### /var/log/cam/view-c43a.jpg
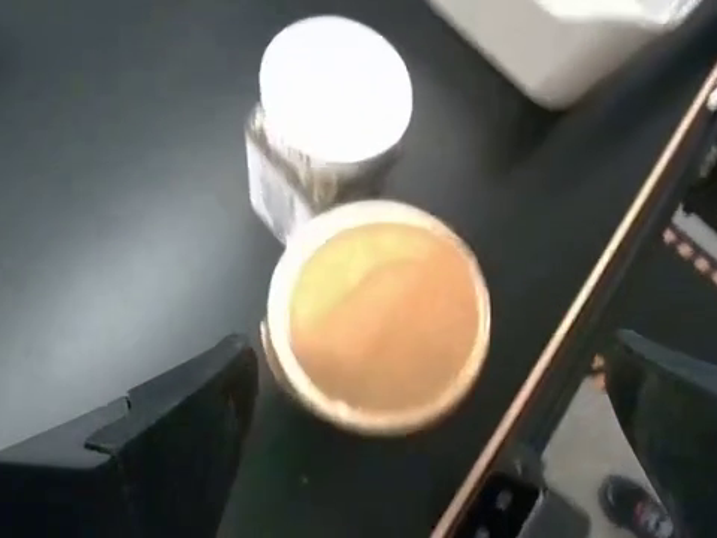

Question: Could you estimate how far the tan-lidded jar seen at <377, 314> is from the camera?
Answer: around 0.131 metres

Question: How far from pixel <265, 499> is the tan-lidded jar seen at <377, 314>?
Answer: around 0.126 metres

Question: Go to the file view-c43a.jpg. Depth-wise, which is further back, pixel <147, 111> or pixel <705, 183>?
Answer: pixel <705, 183>

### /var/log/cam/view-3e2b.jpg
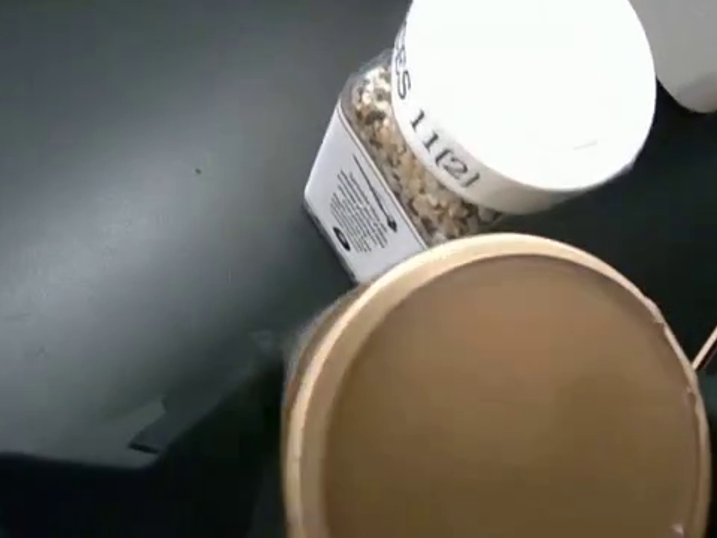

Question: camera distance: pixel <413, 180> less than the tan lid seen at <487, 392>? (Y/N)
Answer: N

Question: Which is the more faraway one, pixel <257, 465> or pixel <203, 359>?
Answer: pixel <203, 359>

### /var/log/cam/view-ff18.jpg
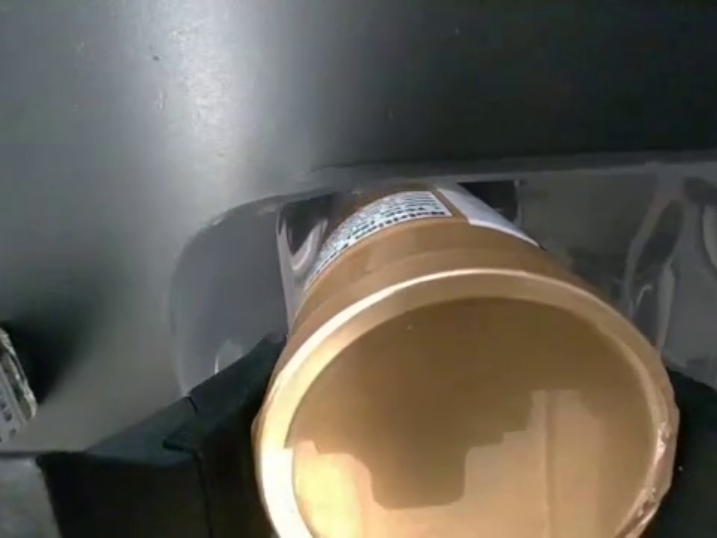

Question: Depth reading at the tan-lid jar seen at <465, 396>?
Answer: around 0.070 metres

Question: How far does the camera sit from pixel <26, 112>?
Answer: around 0.166 metres

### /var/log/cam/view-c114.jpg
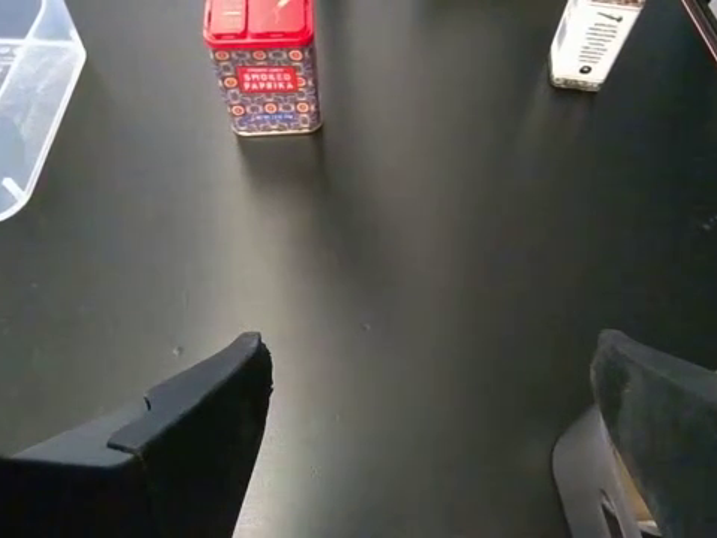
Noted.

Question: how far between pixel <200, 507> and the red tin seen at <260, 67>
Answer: around 0.291 metres

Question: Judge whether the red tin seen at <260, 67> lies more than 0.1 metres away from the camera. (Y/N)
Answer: Y

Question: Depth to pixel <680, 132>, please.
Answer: around 0.368 metres

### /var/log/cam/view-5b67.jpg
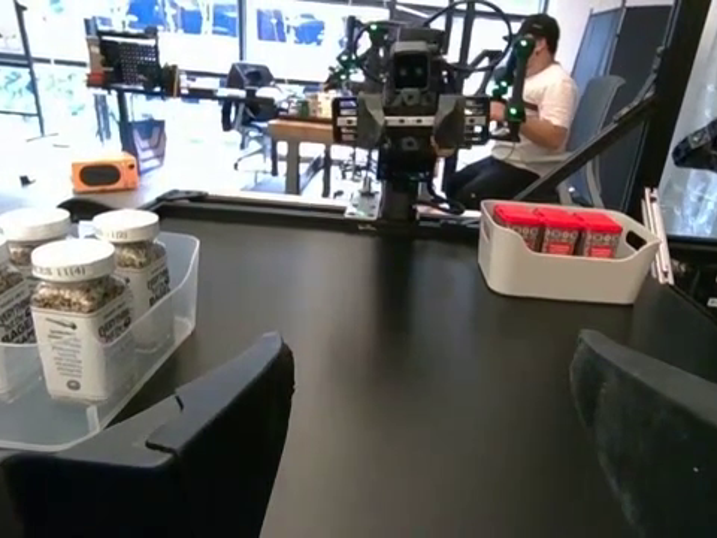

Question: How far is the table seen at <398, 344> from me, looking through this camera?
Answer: around 0.368 metres

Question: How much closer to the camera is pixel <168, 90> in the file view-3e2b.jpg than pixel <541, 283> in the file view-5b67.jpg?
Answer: 0.301 metres

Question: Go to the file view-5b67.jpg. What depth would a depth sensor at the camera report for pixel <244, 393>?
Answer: around 0.078 metres

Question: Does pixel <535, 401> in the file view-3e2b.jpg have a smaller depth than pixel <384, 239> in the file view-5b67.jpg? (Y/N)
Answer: Y

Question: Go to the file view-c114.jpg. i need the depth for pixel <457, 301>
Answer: around 0.297 metres

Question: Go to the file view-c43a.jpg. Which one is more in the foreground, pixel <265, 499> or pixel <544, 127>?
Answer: pixel <265, 499>

